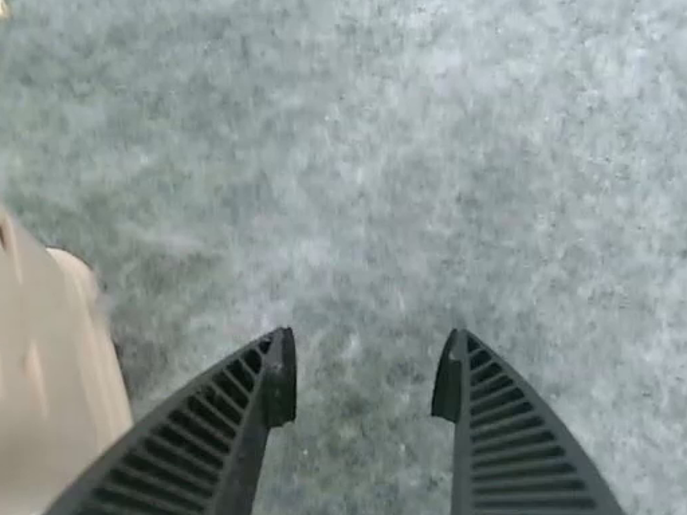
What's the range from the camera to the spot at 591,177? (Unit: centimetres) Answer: Roughly 17.9 cm.
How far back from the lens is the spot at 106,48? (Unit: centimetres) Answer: Roughly 19.1 cm.
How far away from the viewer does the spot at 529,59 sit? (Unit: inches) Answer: Roughly 7.7 in.
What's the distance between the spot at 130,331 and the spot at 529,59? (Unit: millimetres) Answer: Roughly 146 mm.
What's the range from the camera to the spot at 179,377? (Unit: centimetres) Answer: Roughly 15.3 cm.
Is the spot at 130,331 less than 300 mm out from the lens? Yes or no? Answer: Yes.
